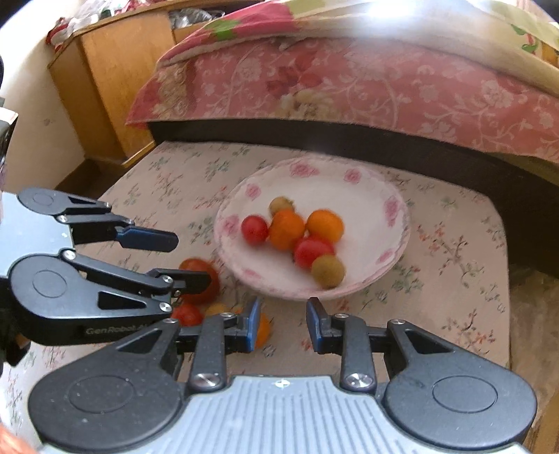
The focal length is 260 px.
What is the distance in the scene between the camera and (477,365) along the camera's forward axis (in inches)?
1.83

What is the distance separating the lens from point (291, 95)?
1.017 feet

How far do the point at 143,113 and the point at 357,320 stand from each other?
0.520 meters

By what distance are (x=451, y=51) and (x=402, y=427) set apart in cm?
35.2

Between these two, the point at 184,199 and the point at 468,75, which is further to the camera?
the point at 184,199

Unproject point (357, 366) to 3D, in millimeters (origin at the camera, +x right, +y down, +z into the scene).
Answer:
(20, 33, 61)

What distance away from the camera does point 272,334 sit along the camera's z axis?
0.203 metres

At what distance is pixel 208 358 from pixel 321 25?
34.2cm

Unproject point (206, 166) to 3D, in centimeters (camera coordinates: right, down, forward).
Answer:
(-11.7, -11.8, 38.1)

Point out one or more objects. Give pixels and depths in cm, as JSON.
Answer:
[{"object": "low table", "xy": [454, 251], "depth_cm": 21.9}, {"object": "wooden cabinet", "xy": [105, 77], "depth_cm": 54.8}]

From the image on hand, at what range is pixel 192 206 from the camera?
0.322 metres

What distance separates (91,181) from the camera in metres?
1.001

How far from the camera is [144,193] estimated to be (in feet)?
1.186

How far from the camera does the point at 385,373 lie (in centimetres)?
15.5

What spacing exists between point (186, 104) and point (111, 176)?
76.8cm

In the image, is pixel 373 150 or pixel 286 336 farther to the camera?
pixel 373 150

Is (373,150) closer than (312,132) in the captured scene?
Yes

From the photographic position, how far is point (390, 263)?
0.615ft
